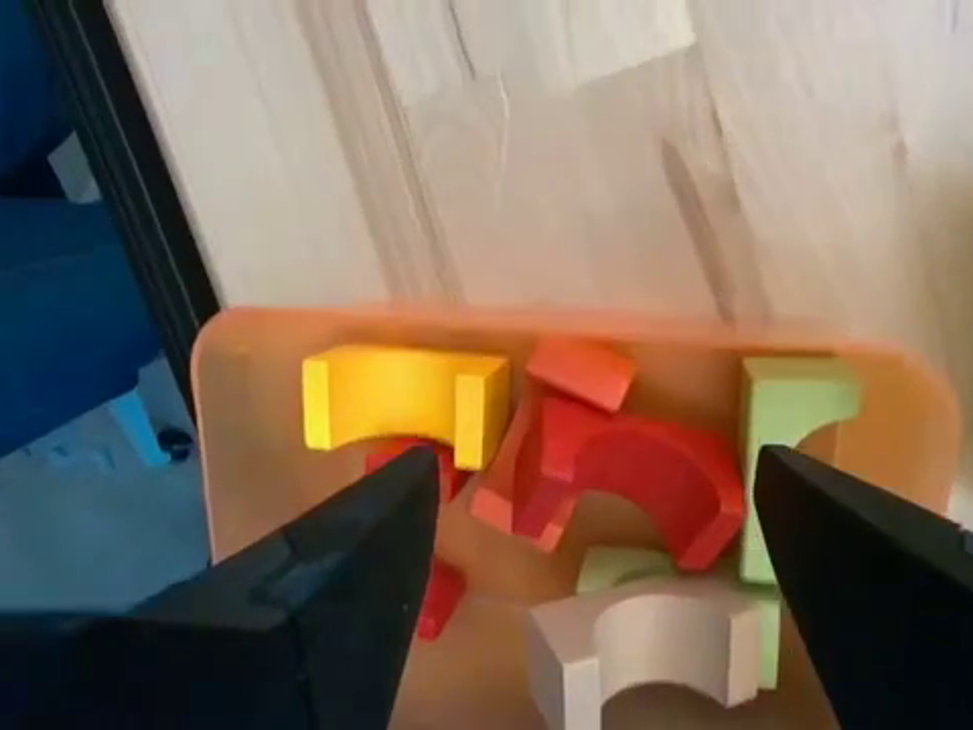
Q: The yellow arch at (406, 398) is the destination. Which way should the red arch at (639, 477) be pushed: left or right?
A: left
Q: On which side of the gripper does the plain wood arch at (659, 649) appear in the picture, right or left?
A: right
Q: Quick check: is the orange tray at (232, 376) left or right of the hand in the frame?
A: left
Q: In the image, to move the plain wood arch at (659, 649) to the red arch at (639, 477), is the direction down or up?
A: up
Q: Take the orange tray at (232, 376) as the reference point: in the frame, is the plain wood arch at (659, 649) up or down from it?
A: down
